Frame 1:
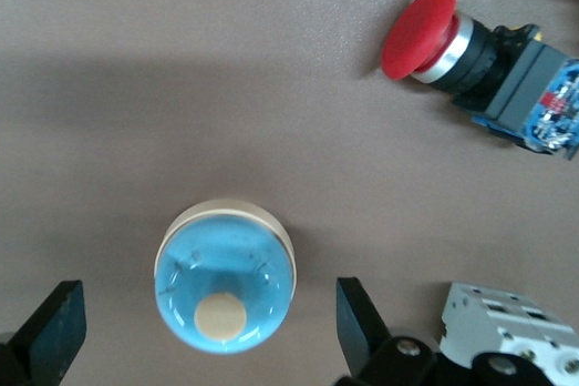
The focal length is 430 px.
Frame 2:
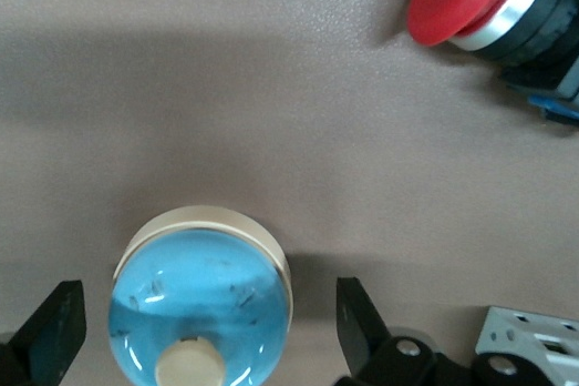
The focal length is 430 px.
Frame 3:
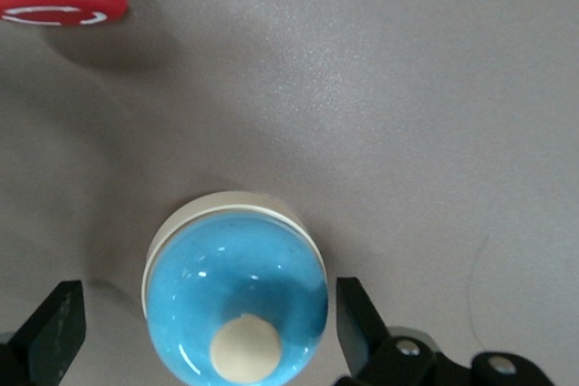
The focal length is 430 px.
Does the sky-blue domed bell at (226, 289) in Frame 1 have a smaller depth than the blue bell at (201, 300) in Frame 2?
no
